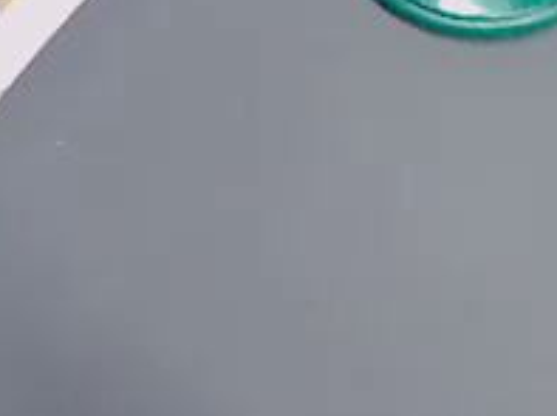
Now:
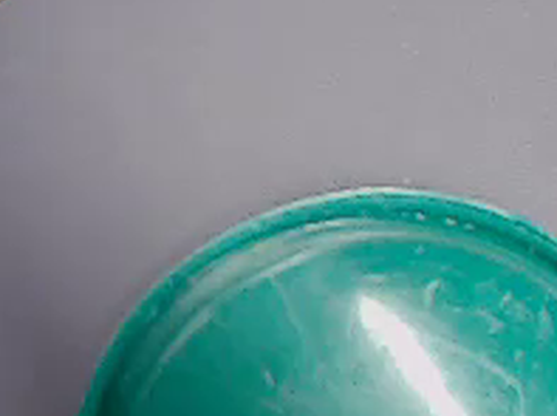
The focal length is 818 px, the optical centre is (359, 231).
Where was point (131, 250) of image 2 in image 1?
out of view
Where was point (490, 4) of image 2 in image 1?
out of view
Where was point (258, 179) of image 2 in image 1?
out of view
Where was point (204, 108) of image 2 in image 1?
out of view
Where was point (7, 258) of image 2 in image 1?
out of view
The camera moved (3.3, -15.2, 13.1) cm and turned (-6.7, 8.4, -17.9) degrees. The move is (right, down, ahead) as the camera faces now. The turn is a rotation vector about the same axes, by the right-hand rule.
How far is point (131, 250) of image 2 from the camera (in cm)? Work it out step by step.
In image 1: out of view, so can't triangulate
Estimated depth ≈ 10.9 cm
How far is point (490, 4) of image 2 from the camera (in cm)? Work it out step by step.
In image 1: out of view, so can't triangulate
Estimated depth ≈ 11.8 cm
